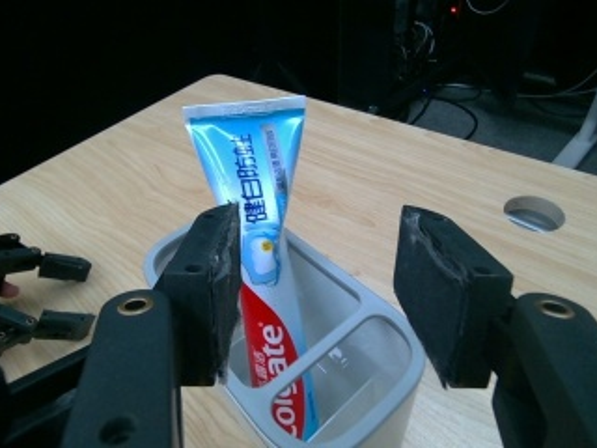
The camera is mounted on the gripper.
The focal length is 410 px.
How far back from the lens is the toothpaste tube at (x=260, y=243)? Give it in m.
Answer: 0.185 m
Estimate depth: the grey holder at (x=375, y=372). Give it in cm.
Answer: 20.4 cm
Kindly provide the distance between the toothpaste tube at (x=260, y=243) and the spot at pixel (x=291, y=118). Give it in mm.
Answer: 63 mm
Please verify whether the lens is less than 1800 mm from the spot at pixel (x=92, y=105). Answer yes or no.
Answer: yes
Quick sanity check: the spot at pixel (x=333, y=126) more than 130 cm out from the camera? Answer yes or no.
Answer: no
